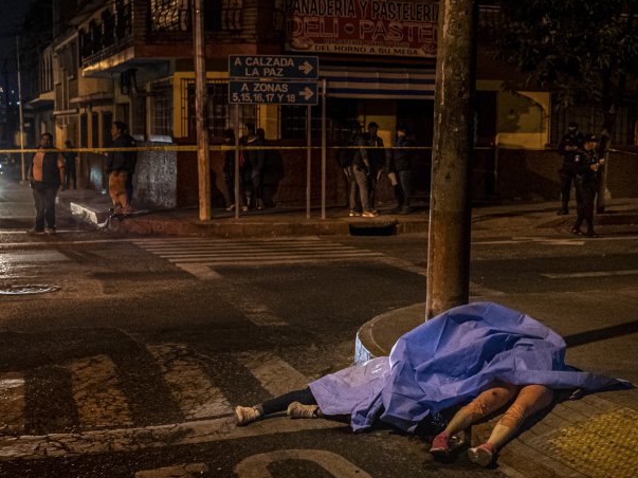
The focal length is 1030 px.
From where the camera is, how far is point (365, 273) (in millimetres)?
13077

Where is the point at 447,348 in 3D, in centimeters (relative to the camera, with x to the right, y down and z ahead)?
(79, 68, 634)

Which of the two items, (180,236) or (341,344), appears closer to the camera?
(341,344)

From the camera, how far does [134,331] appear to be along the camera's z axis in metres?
9.36

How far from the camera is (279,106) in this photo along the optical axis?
23957mm

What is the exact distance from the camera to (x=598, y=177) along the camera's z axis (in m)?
18.2

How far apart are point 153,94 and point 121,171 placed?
6.18 meters

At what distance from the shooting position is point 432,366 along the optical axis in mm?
6280

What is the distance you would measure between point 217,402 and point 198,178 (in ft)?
50.6

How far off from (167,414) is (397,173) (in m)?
14.7

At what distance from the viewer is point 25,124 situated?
64.7 metres

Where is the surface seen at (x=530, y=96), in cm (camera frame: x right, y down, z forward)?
(523, -351, 2534)

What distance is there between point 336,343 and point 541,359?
9.63ft

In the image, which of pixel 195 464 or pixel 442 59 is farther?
pixel 442 59

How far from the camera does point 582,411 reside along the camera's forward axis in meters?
6.15

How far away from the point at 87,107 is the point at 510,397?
33710 mm

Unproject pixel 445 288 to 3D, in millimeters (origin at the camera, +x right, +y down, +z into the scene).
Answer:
(966, 374, 7785)

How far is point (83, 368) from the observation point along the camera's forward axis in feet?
26.1

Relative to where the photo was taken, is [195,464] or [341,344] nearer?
[195,464]

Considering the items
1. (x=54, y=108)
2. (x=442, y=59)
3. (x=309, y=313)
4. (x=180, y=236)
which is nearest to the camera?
(x=442, y=59)

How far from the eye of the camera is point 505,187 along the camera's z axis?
25034mm

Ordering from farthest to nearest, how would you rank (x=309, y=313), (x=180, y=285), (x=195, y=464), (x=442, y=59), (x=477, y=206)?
(x=477, y=206) → (x=180, y=285) → (x=309, y=313) → (x=442, y=59) → (x=195, y=464)

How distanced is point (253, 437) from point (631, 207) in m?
17.5
